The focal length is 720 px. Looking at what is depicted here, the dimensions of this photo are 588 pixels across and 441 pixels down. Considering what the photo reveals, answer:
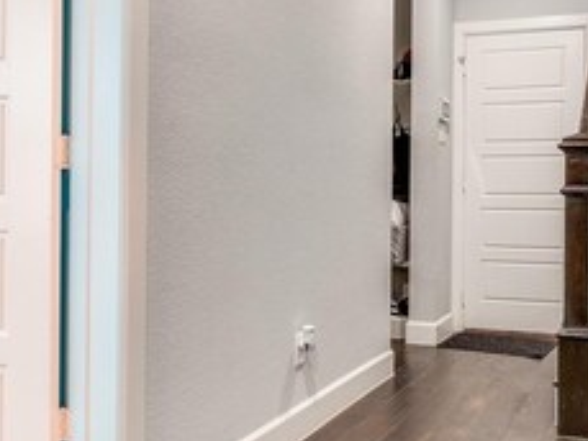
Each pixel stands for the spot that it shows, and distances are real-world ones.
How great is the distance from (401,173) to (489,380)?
1743mm

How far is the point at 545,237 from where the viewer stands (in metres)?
4.33

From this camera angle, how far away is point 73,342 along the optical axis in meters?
1.95

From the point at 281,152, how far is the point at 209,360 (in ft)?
2.54

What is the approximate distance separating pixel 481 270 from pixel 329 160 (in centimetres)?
201

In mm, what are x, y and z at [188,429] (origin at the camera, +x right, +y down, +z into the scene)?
(-276, 592, 2153)

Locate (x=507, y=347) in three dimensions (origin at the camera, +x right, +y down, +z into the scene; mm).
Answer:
(1256, 741, 4037)

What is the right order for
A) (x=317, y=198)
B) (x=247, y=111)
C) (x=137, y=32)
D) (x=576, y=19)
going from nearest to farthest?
(x=137, y=32) < (x=247, y=111) < (x=317, y=198) < (x=576, y=19)

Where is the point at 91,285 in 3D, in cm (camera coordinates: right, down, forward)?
(-48, 16, 192)

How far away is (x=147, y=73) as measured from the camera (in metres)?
1.93

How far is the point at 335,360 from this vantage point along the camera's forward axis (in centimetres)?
301

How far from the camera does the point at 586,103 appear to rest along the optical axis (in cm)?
281

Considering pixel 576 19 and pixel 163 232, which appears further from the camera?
pixel 576 19

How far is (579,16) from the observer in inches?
165

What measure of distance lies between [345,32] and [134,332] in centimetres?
166

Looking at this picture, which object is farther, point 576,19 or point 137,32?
point 576,19

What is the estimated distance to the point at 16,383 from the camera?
199 centimetres

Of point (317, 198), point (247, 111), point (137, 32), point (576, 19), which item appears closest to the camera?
point (137, 32)

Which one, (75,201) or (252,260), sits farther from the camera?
(252,260)

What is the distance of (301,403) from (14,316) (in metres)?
1.14

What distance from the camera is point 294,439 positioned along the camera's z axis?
2.67 m

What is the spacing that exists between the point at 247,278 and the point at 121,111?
77 centimetres

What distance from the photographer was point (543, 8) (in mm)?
4299
